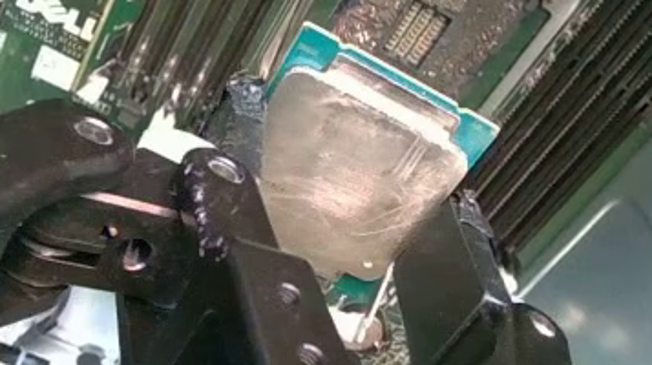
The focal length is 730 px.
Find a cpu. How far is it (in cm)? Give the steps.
Location: (353, 163)
Endpoints: (263, 118), (428, 211)
Size in pixels = sqrt((428 - 263)^2 + (211 - 118)^2) = 189 px
Real size ≈ 4.0 cm
Depth = focal length * real size / size in pixels = 730 * 4.0 / 189 = 15.4 cm
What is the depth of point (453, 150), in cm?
14.3
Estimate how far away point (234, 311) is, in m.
0.082
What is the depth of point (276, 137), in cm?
14.1
